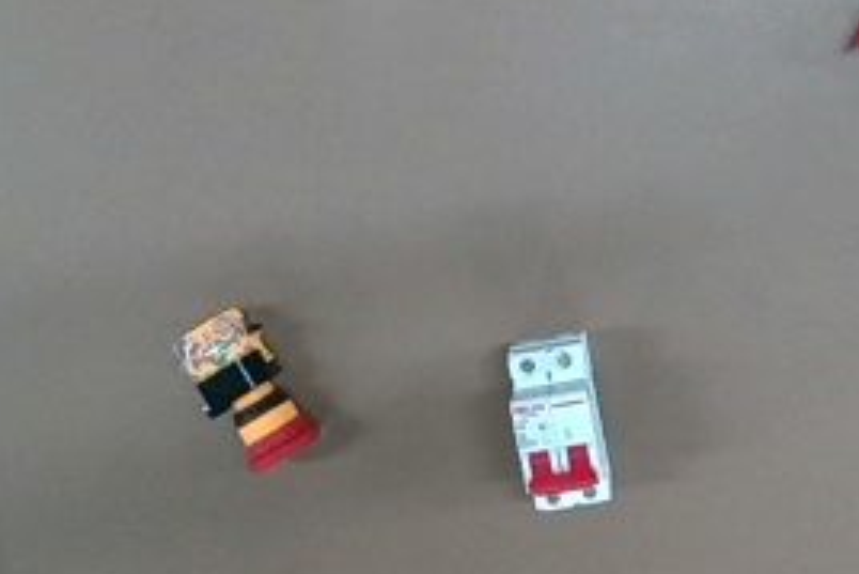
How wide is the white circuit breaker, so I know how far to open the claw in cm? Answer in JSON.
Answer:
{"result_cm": 3.9}
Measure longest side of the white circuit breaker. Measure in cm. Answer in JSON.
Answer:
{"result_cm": 7.7}
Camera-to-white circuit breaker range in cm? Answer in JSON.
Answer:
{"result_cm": 55.7}
